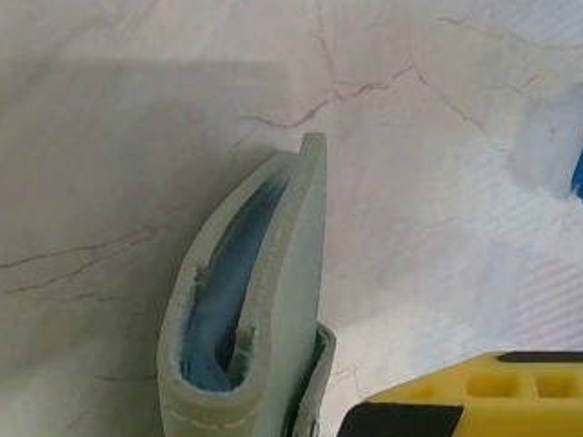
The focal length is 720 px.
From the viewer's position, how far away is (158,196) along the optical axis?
118 mm

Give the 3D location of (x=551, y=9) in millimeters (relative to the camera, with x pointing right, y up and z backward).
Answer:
(89, 72, -259)

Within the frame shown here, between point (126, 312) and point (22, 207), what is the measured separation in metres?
0.03

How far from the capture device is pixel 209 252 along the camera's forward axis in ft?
0.35

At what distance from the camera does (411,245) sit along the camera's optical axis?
216mm

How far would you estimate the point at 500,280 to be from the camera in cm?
30.9

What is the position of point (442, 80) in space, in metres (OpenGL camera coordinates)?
(0.040, 0.037, -0.200)

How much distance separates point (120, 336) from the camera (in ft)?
0.39

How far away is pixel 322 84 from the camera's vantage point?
0.15 metres

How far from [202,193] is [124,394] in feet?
0.13

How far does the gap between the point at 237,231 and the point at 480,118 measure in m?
0.14

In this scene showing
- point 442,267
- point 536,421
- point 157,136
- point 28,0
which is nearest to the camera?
point 28,0

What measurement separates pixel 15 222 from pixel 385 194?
11.5 cm

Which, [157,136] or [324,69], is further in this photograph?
[324,69]

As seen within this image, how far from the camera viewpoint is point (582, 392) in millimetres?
144

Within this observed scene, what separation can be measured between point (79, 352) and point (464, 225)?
0.543 feet

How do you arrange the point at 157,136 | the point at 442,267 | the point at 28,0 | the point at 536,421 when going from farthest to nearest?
the point at 442,267 → the point at 536,421 → the point at 157,136 → the point at 28,0

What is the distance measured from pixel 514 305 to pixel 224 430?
0.943 feet

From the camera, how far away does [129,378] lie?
12.5 cm

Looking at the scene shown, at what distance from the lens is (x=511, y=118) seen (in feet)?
0.85

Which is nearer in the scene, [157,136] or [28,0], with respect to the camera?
[28,0]

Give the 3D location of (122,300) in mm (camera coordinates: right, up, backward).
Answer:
(-28, -14, -118)

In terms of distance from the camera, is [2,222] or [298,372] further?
[298,372]
